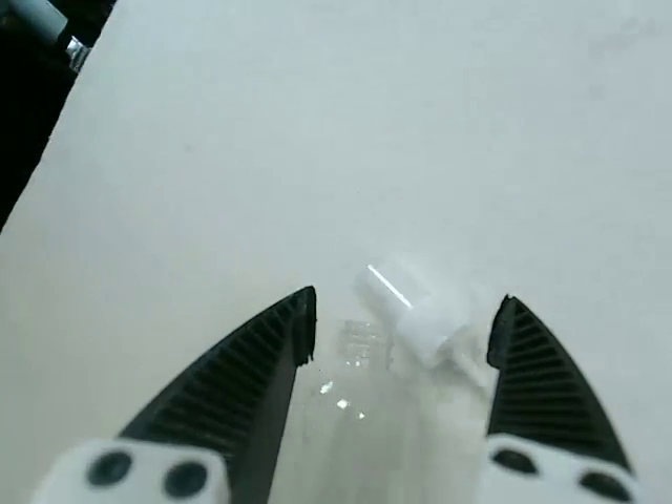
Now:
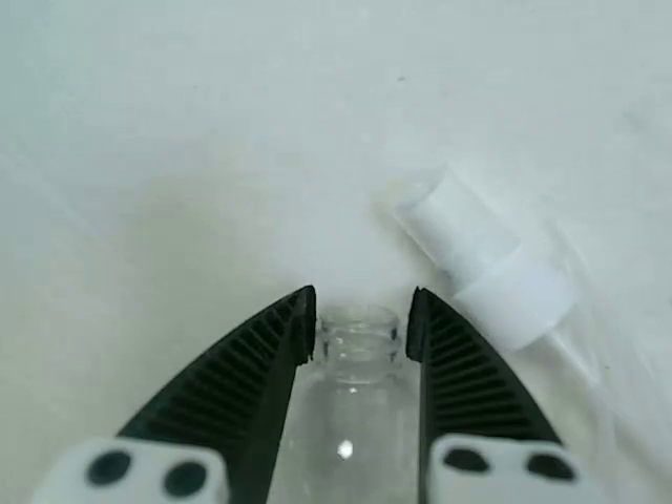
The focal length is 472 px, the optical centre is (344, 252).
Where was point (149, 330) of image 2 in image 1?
hidden
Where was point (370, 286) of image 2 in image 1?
[354, 336]
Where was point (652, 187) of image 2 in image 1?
[526, 260]
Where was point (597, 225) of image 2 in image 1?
[494, 286]
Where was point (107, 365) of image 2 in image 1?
hidden
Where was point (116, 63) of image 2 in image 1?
[208, 207]
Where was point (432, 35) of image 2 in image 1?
[384, 180]
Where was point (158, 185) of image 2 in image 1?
[226, 278]
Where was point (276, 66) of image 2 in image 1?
[297, 203]
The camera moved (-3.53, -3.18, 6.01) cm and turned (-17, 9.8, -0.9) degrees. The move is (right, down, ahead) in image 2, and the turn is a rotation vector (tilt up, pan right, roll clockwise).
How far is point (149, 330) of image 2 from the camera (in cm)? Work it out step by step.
In image 1: hidden, so can't triangulate
Depth by eye ≈ 14.7 cm
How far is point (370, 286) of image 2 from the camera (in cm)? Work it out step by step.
In image 1: (354, 336)
Lens distortion: small
Corrected for the turn = (354, 336) rotated by (17, -9.8, 0.9) degrees = (272, 194)
Disparity in x = 272 − 370 = -98 px
Pixels from centre = 272 − 344 = -72 px
Depth = (focal length × move right − pixels from centre × move ahead) / disparity = (472 × (-3.53) − (-72) × 6.01) / (-98) = (-1666.16 − (-432.72)) / (-98) = -1233.44 / (-98) = 12.6 cm
